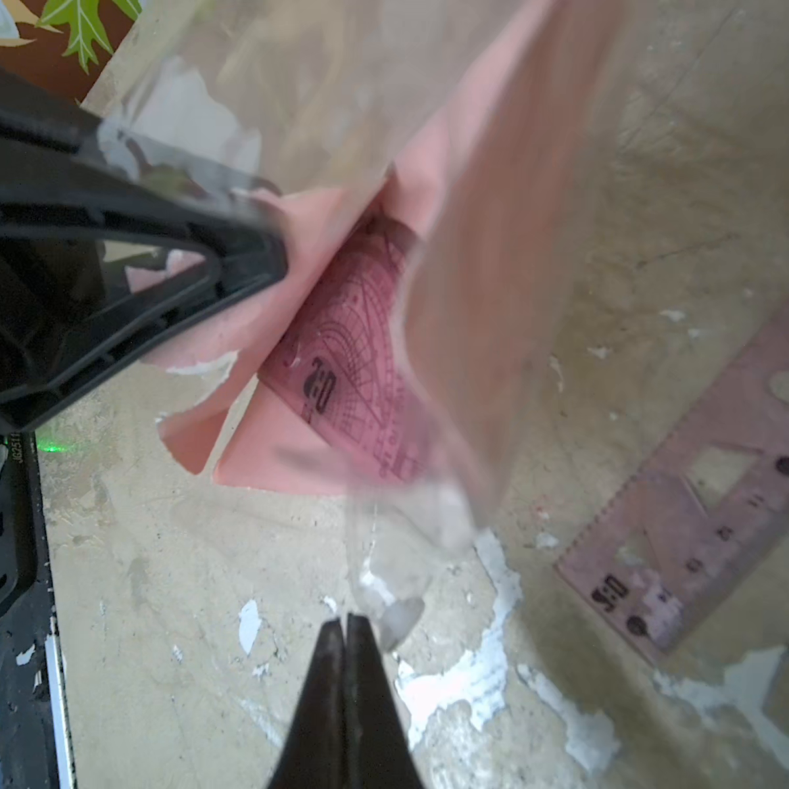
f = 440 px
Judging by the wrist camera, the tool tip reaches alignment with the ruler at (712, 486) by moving up.
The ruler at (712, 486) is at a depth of 11.1 centimeters.
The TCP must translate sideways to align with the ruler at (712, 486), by 9.3 centimeters right.
